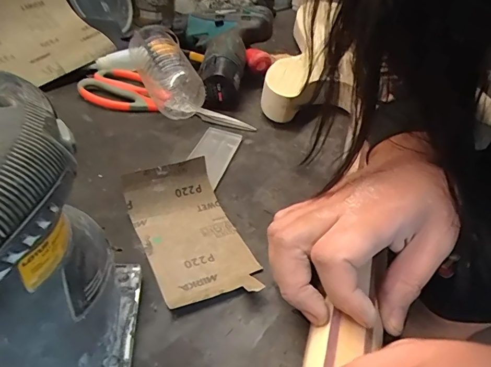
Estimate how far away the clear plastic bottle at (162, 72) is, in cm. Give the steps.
Endpoints: (140, 29), (192, 116)
Actual span ≈ 11.4 cm
Span in pixels = √((192 − 140)² + (116 − 29)²) = 101 px
Focal length ≈ 390 px
Depth = focal length × actual span / span in pixels = 390 × 11.4 / 101 = 44.0 cm
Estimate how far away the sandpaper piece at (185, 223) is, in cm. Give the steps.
Endpoints: (161, 166), (216, 296)
Actual span ≈ 10.4 cm
Span in pixels = √((216 − 161)² + (296 − 166)²) = 141 px
Depth = focal length × actual span / span in pixels = 390 × 10.4 / 141 = 28.8 cm
